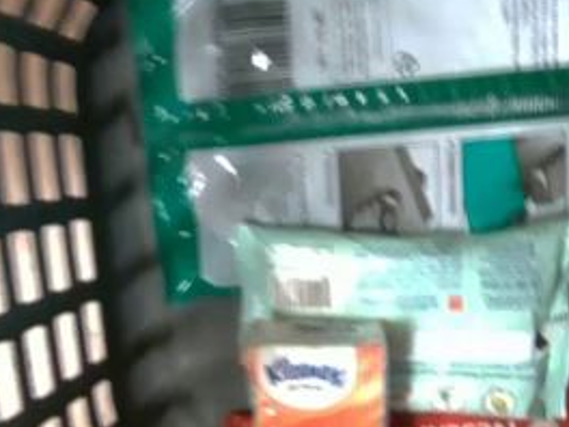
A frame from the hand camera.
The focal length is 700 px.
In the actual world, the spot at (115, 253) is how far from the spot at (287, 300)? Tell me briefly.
They're about 8.1 cm apart.
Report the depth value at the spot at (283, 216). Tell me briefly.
The camera is 28.9 cm from the spot at (283, 216).
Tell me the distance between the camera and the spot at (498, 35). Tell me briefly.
27.7 cm or so.
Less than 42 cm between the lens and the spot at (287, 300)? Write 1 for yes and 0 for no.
1
